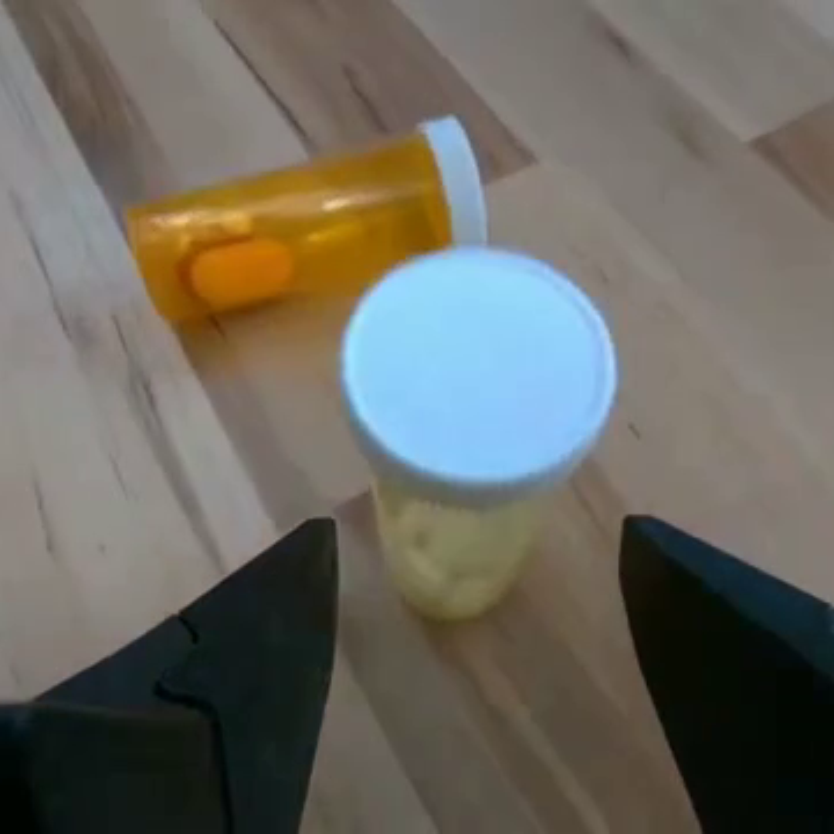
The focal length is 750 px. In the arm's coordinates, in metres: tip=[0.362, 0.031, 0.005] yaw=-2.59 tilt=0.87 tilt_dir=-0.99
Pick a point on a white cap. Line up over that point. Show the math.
White cap: at (480, 355)
Going straight down, the gripper lands at: (493, 544)
Error right in the image: about -0.003 m
Error up in the image: about 0.003 m
Image right, in the arm's axes = (cos(yaw), sin(yaw)) = (cos(-2.59), sin(-2.59)) = (-0.852, -0.524)
Image up, in the arm's axes = (-sin(yaw), cos(yaw)) = (0.524, -0.852)
Move = error right * image right + error up * image up = -0.003 * (-0.852, -0.524) + 0.003 * (0.524, -0.852) = (0.004, -0.001) m
New position = tip + move = (0.362, 0.031) + (0.004, -0.001) = (0.366, 0.030) m
Length of the move = sqrt(0.004^2 + (-0.001)^2) = 0.004 m
Already lined up (within 0.02 m)? 0.004 < 0.02, so yes
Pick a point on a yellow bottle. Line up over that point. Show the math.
Yellow bottle: at (300, 230)
Going straight down, the gripper lands at: (493, 544)
Error right in the image: about -0.033 m
Error up in the image: about 0.061 m
Image right, in the arm's axes = (cos(yaw), sin(yaw)) = (cos(-2.59), sin(-2.59)) = (-0.852, -0.524)
Image up, in the arm's axes = (-sin(yaw), cos(yaw)) = (0.524, -0.852)
Move = error right * image right + error up * image up = -0.033 * (-0.852, -0.524) + 0.061 * (0.524, -0.852) = (0.060, -0.035) m
New position = tip + move = (0.362, 0.031) + (0.060, -0.035) = (0.422, -0.004) m
Length of the move = sqrt(0.060^2 + (-0.035)^2) = 0.069 m
Already lined up (within 0.02 m)? 0.069 >= 0.02, so no
